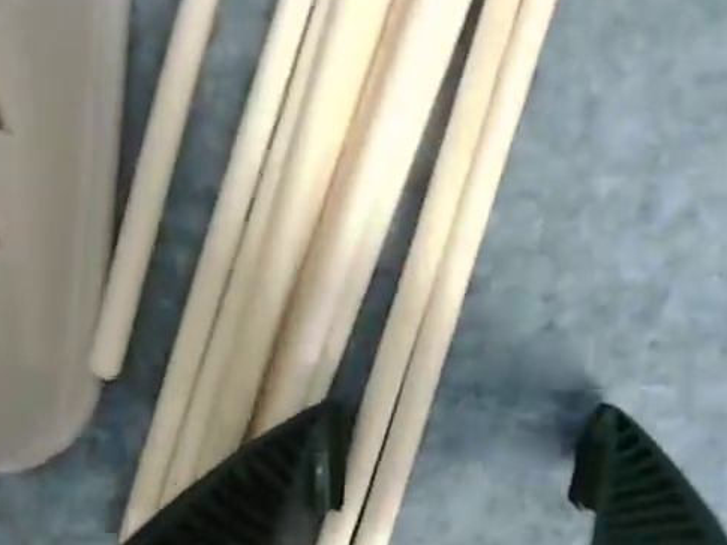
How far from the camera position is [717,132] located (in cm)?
11.6

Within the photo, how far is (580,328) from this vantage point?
0.118 m

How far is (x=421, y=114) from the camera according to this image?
117mm

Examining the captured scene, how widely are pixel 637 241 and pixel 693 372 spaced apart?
25 mm

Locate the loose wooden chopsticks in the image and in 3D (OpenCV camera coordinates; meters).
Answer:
(384,159), at (0.004, -0.020, 0.118)

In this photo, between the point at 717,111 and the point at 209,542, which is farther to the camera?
the point at 717,111

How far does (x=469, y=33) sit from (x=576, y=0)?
0.019 m

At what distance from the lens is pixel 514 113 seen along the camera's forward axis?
0.377 feet

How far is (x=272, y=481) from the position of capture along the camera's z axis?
0.099 meters

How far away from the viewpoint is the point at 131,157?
0.399 ft

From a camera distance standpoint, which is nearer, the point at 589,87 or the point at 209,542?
the point at 209,542

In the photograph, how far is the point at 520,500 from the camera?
0.390 feet

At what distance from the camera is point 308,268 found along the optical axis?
0.119 metres

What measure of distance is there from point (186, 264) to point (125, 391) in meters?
0.025

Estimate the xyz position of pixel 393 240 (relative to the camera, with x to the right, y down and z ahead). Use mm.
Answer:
(5, -6, 119)

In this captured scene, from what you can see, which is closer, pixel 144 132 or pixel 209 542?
pixel 209 542

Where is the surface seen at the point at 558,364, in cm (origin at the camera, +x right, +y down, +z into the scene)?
(3.4, 1.6, 11.8)

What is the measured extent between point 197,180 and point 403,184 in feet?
0.119
